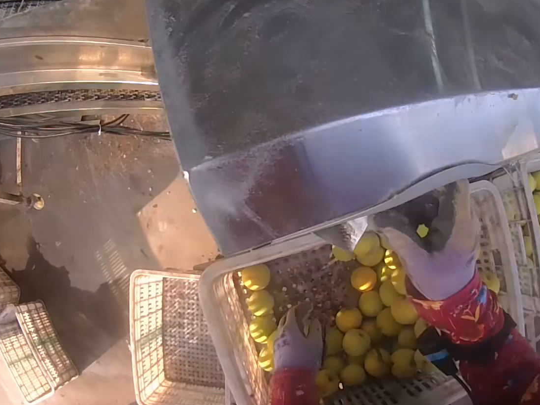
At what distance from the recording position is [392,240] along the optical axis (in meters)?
0.231

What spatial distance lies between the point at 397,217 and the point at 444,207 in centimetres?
3.9

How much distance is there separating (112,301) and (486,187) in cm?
166.3

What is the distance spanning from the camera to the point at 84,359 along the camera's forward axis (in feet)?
4.636

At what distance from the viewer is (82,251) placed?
1.468 m

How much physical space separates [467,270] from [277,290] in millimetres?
472

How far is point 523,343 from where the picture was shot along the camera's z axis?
0.701ft

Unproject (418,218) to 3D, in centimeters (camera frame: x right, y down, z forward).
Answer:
(13.7, 1.2, 25.5)

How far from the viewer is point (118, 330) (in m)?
1.380

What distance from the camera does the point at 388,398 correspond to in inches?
17.12

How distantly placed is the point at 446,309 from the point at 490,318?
0.183 ft

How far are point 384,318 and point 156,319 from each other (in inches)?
36.56

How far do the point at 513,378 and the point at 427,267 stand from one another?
191 mm

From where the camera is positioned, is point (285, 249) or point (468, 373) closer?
point (468, 373)

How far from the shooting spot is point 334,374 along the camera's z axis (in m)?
0.537

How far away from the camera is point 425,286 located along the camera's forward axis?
0.757 feet

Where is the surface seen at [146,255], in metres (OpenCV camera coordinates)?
(-0.616, 0.243, 1.385)

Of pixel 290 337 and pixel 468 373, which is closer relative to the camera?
pixel 468 373

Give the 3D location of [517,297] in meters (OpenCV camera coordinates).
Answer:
(0.444, 0.157, 0.387)

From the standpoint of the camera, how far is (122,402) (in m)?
1.326
